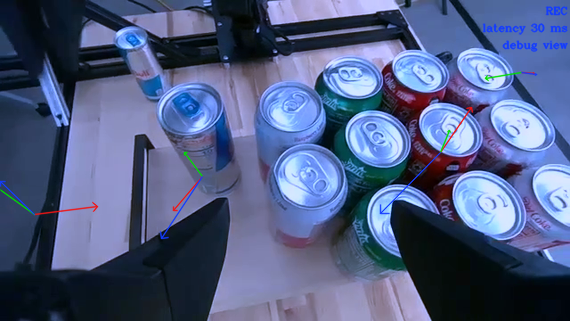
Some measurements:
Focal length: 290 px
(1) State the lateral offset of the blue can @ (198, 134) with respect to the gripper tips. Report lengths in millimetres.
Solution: left 85 mm
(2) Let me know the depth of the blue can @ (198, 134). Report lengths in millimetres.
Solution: around 231 mm
